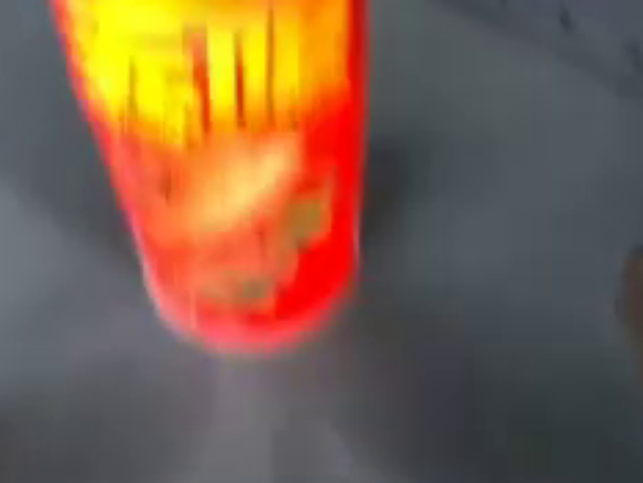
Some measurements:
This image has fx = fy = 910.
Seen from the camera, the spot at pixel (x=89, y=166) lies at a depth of 11.8 inches.
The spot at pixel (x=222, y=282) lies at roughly 8.1 inches from the camera.
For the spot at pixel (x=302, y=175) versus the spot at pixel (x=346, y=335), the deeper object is the spot at pixel (x=346, y=335).
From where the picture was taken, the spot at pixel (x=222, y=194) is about 6.9 inches away.
